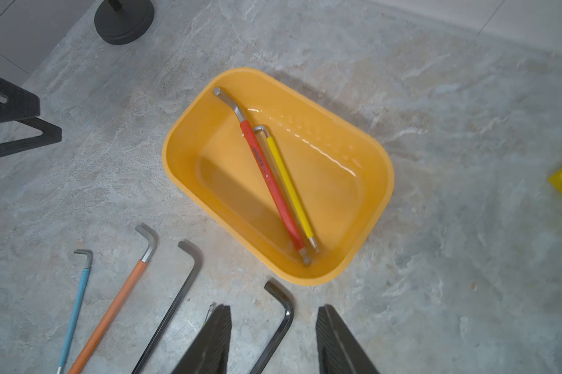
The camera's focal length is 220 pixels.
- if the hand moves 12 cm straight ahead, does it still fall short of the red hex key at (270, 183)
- Yep.
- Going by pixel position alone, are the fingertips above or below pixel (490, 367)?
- Above.
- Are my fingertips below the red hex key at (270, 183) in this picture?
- Yep.
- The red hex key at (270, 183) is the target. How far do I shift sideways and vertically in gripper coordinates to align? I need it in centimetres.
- 0.8 cm left, then 4.3 cm down.
